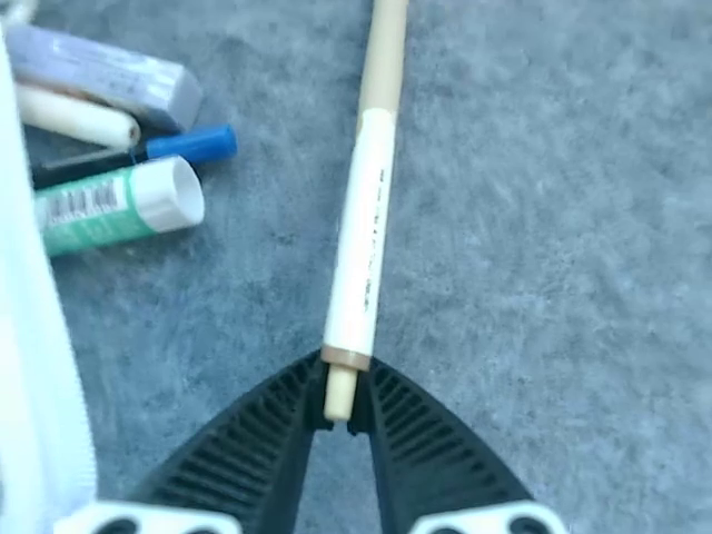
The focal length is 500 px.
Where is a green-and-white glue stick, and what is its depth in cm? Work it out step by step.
Position in the image: (118, 206)
Edges: (110, 171), (127, 239)
Size in the image = sqrt((127 - 110)^2 + (239 - 171)^2) = 70 px
Real size ≈ 2.0 cm
Distance from the camera = focal length * real size / size in the image = 500 * 2.0 / 70 = 14.3 cm
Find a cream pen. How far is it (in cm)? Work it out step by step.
Position in the image: (72, 118)
Edges: (70, 136), (81, 99)
Size in the image = sqrt((81 - 70)^2 + (136 - 99)^2) = 39 px
Real size ≈ 1.2 cm
Distance from the camera = focal length * real size / size in the image = 500 * 1.2 / 39 = 15.4 cm
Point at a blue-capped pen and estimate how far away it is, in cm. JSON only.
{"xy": [190, 145], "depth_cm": 15.2}
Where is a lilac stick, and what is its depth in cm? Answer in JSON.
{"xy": [107, 75], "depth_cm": 15.2}
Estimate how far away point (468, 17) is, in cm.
15.9
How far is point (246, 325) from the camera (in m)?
0.15
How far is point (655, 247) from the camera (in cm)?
14.3
